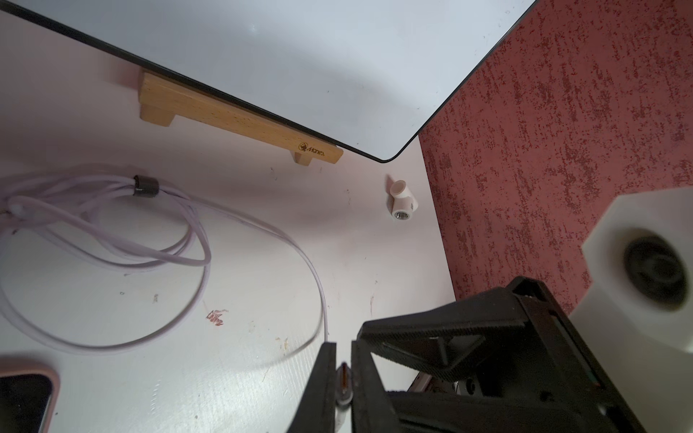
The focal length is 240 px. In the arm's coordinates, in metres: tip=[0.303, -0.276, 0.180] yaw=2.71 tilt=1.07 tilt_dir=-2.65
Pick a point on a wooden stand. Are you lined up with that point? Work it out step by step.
Wooden stand: pixel (240, 120)
Spot straight below the gripper: (194, 323)
Error right in the picture ≈ -0.007 m, after correcting for the viewing angle (in raw pixels, the point is right of the landing spot)
Error up in the picture ≈ 0.154 m
Picture right, in the arm's axes = (cos(yaw), sin(yaw)) = (cos(2.71), sin(2.71)) = (-0.908, 0.418)
Picture up, in the arm's axes = (-sin(yaw), cos(yaw)) = (-0.418, -0.908)
Move = error right * picture right + error up * picture up = -0.007 * (-0.908, 0.418) + 0.154 * (-0.418, -0.908) = (-0.058, -0.143) m
Target = tip + move = (0.303, -0.276) + (-0.058, -0.143) = (0.245, -0.419) m
Length of the move = sqrt((-0.058)^2 + (-0.143)^2) = 0.154 m
Lined up (within 0.02 m)? 0.154 >= 0.02, so no
